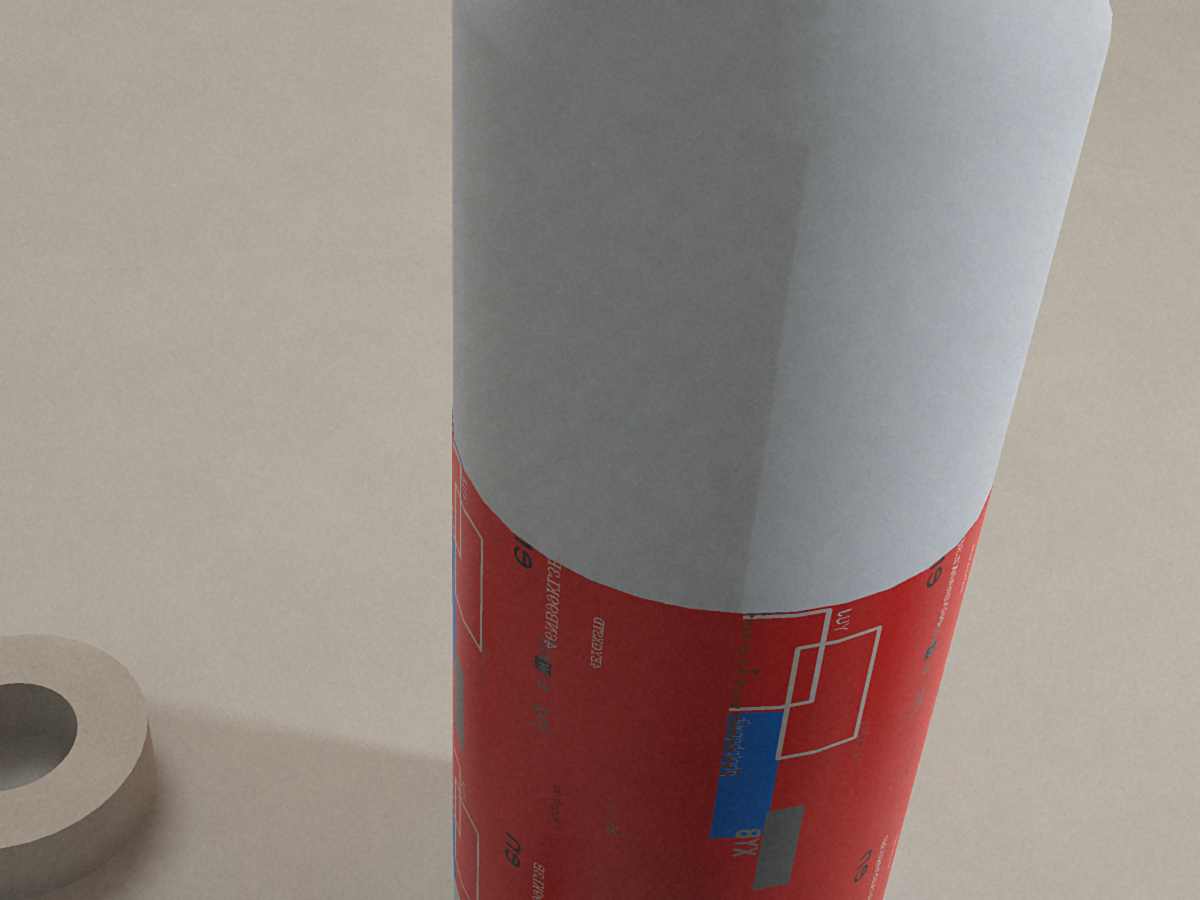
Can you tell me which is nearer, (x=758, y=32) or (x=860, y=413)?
(x=758, y=32)

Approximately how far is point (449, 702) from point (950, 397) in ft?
0.757

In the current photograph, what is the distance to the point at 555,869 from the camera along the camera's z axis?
0.305 m

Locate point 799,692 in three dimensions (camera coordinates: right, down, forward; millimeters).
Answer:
(30, 37, 266)

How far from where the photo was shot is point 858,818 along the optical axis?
29.9 cm

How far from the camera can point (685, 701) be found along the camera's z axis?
0.873 ft

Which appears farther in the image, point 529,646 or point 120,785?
point 120,785

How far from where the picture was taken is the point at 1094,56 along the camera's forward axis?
0.723 ft

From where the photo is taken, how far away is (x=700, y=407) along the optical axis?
0.230 m

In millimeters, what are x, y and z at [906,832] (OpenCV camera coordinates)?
(73, 91, 418)

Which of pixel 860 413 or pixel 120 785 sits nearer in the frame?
pixel 860 413

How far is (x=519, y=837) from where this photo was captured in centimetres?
30.7

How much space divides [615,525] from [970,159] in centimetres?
7.2

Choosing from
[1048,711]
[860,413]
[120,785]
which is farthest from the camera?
[1048,711]

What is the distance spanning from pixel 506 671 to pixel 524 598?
2.0 centimetres

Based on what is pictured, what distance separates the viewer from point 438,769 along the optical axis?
1.393 feet

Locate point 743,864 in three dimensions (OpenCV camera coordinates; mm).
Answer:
(24, 69, 293)

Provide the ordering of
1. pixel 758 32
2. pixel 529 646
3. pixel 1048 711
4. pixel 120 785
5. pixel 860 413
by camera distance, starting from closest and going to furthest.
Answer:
pixel 758 32
pixel 860 413
pixel 529 646
pixel 120 785
pixel 1048 711

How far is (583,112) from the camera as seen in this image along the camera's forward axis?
21.0 centimetres

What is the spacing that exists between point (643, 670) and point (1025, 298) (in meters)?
0.078

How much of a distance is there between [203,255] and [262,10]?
0.175 m

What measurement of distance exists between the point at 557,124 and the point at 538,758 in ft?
0.386

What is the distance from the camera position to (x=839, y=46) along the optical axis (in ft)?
0.658
